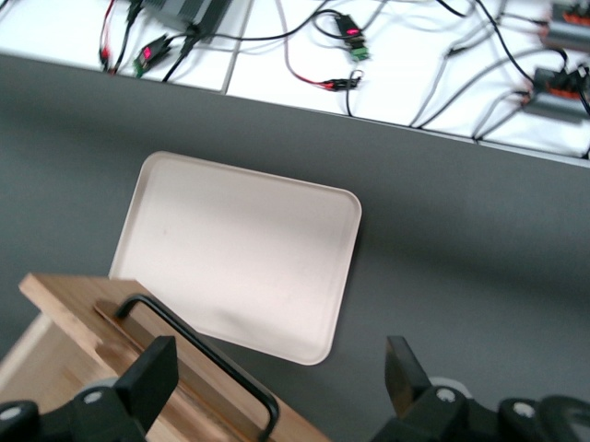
Test: the tray width greater than 20 cm?
Answer:
Yes
So how long's the tray in cm? A rough figure will do. Reply in plain English.
Answer:
The estimate for the length of the tray is 39 cm.
What's the camera's distance to the tray in cm? A rough figure will do. Reply in plain English.
Answer:
Along the camera's viewing axis, the tray is 58 cm out.
